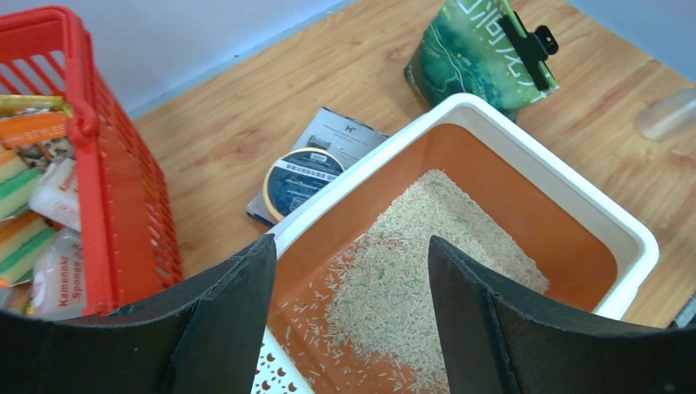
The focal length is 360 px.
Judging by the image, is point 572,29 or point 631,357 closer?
point 631,357

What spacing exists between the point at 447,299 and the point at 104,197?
255 millimetres

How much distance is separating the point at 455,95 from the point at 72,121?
0.333 meters

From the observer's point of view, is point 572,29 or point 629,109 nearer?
point 629,109

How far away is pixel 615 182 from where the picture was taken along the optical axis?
520 millimetres

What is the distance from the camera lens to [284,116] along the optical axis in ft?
1.852

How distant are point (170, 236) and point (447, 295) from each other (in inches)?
16.32

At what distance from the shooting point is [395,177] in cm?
43.2

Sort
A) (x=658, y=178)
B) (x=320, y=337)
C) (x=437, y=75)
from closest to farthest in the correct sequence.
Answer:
(x=320, y=337), (x=437, y=75), (x=658, y=178)

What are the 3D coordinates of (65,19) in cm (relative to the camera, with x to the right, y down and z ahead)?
(-25.0, -15.6, 30.3)

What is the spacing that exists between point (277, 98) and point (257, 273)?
50.8cm

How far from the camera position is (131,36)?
0.501m

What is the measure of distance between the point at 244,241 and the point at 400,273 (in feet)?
0.693

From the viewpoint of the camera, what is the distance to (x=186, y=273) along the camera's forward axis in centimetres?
45.6

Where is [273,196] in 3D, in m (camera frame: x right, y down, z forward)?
(-0.096, -0.004, 0.422)

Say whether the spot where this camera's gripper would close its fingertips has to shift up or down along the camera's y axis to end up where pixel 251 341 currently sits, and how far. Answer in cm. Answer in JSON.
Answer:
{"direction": "down", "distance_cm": 2.8}

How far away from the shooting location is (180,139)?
21.44 inches

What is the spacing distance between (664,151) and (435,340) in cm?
47.5

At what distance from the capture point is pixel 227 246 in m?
0.472

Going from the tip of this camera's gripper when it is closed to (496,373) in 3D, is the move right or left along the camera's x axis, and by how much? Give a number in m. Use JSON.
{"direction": "right", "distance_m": 0.033}

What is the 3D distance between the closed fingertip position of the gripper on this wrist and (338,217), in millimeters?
225

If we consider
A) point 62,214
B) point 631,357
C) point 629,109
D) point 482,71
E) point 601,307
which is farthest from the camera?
point 629,109

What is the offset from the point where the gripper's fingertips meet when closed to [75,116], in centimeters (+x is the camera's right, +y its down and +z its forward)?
(-20.6, -7.9, 11.1)

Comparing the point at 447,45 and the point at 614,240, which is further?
the point at 447,45

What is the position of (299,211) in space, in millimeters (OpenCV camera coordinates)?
(-57, 11, 366)

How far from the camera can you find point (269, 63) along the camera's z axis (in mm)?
613

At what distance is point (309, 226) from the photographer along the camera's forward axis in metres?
0.313
